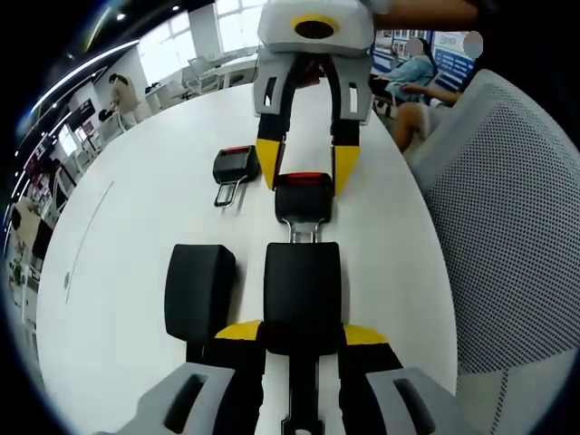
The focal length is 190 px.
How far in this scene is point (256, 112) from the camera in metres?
0.144

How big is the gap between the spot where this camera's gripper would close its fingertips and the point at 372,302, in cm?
5.8

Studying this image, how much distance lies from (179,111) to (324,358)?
0.671 metres

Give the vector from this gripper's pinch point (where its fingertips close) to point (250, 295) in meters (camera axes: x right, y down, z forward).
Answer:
(-0.042, -0.007, 0.029)

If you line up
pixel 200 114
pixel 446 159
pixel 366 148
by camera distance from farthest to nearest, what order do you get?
pixel 200 114, pixel 366 148, pixel 446 159

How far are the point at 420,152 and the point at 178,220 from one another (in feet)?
1.022

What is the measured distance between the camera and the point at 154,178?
239 millimetres

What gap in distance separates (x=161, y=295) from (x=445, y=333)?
0.265m

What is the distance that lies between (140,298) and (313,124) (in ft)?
1.101

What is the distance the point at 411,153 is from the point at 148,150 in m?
0.508

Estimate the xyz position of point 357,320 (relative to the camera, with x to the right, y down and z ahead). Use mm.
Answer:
(45, 68, 130)

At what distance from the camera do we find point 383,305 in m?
0.134

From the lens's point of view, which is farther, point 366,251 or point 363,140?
point 363,140

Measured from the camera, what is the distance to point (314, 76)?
0.149 metres

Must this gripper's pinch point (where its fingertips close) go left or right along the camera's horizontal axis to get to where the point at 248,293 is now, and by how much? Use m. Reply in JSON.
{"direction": "left", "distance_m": 0.044}

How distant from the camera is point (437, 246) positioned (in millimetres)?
154

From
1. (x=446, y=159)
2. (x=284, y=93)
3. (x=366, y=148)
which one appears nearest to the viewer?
(x=284, y=93)

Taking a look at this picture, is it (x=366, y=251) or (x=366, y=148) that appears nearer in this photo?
(x=366, y=251)

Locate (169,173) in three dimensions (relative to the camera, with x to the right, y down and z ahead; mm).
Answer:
(-200, -90, 239)

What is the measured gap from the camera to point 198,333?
0.108m

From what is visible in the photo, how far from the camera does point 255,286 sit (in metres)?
0.149

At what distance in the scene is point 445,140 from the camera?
0.529ft

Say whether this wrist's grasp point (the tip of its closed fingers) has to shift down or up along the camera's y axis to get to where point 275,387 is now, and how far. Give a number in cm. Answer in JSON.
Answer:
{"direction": "down", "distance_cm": 5.6}

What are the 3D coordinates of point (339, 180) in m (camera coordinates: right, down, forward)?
(0.037, -0.046, 0.167)

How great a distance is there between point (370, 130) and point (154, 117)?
0.736 m

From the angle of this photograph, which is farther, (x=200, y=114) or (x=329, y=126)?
(x=200, y=114)

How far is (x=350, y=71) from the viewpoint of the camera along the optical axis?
115 mm
